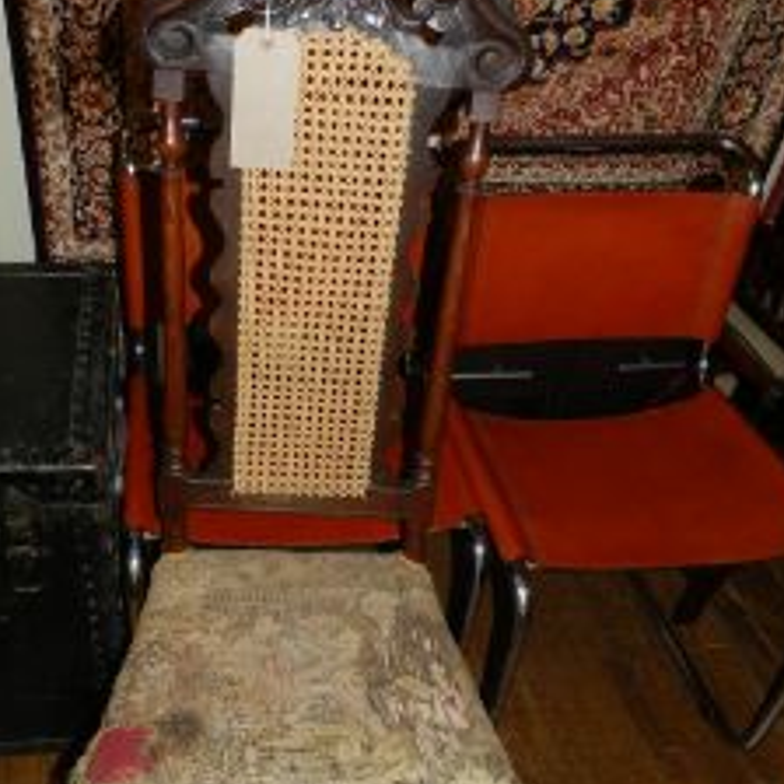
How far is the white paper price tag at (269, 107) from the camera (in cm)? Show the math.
Endpoints: (268, 26), (261, 169)
Physical size ≈ 17.1 cm
Apparent size = √((268 − 261)² + (169 − 26)²) = 143 px
Focal length ≈ 920 px
Distance from the camera = focal length × physical size / apparent size = 920 × 17.1 / 143 = 110.0 cm
